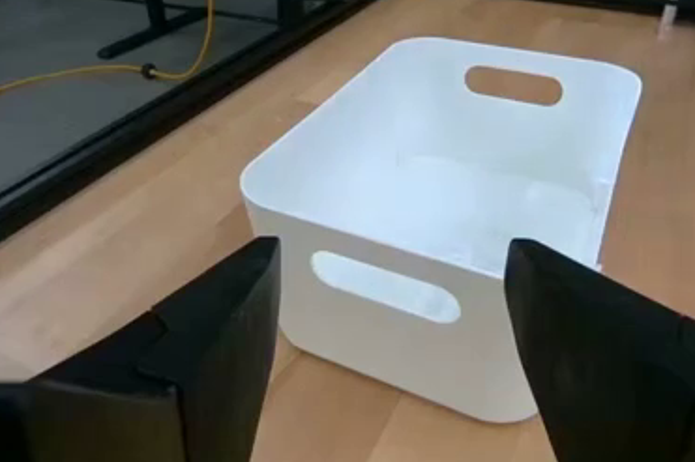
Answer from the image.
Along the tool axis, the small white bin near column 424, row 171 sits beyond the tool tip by 26.9 cm.
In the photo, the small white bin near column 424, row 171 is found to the right of the gripper.
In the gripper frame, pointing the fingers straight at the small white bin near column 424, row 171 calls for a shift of 4.2 cm right and 8.2 cm down.
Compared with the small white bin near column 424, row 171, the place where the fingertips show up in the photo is lower.
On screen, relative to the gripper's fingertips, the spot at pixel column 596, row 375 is lower.
